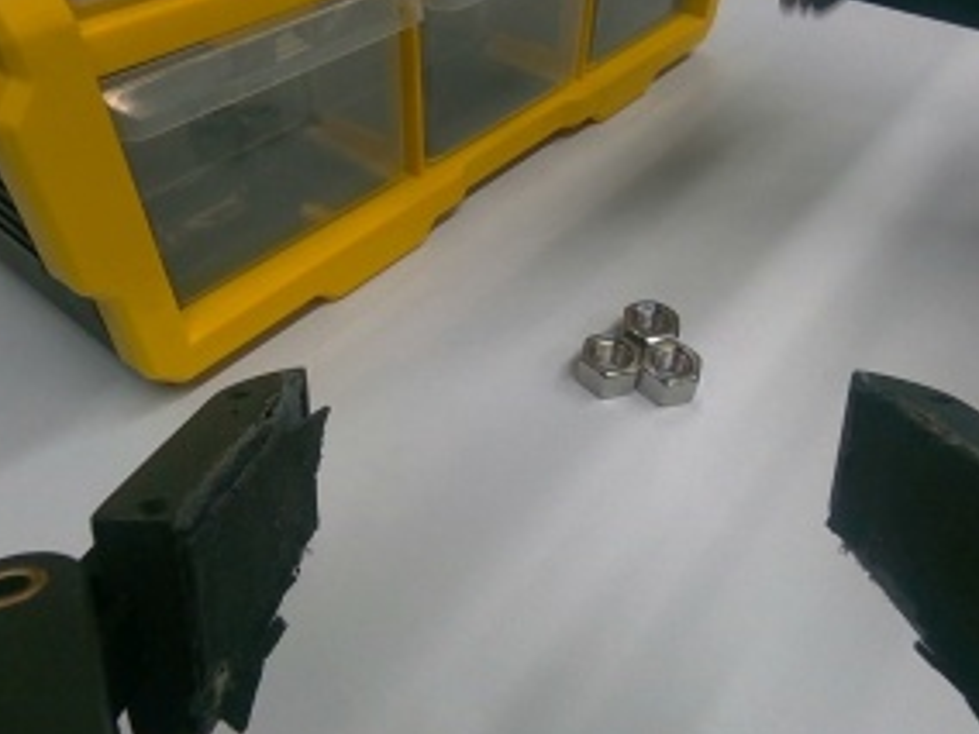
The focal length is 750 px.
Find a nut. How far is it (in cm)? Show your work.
Pixel: (670, 360)
Edges: (668, 339), (668, 404)
Span in pixels = 404 − 339 = 65 px
Actual span ≈ 2.3 cm
Distance = focal length × actual span ÷ span in pixels = 750 × 2.3 ÷ 65 = 26.5 cm
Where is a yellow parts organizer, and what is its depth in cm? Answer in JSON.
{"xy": [243, 118], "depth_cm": 23.3}
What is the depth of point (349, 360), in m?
0.272
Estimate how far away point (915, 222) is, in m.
0.351
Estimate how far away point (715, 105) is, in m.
0.420
